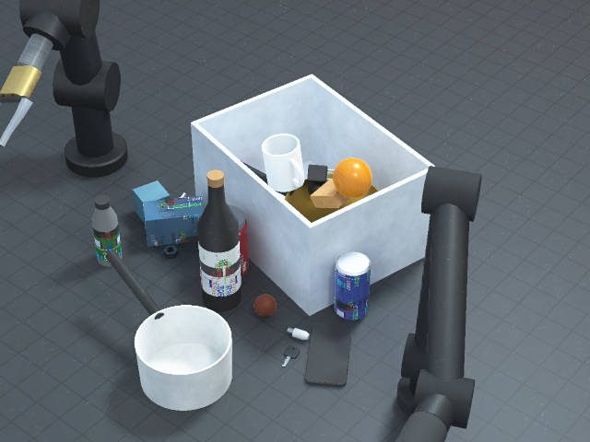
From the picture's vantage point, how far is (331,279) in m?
2.29

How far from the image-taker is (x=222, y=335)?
2195mm

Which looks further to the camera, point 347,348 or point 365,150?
point 365,150

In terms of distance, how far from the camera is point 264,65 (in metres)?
2.98

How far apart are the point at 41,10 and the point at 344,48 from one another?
106.7 cm

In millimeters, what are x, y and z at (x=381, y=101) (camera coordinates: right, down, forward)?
(203, -281, 2863)

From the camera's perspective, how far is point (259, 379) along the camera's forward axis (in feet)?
7.17

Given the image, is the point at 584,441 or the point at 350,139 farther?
the point at 350,139

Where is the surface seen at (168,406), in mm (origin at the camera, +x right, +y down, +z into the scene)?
(-222, 326, 2130)

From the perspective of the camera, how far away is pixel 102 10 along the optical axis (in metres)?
3.19

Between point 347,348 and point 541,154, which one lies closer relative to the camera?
point 347,348

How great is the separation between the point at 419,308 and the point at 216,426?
411 mm

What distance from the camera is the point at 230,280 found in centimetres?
227.5

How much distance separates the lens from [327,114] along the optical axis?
2.54 meters

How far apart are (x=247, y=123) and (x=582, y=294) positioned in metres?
0.75

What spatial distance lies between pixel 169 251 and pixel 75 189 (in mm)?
299

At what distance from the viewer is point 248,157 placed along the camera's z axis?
2559 mm
